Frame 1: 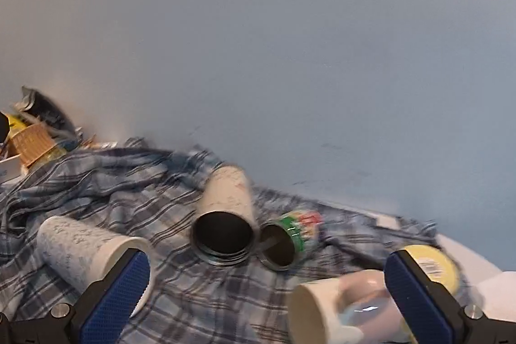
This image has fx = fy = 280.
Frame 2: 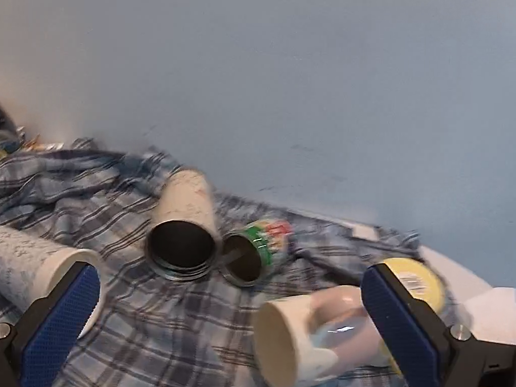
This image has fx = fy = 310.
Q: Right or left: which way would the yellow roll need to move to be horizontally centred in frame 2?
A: left
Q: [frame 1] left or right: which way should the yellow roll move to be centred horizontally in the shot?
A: left
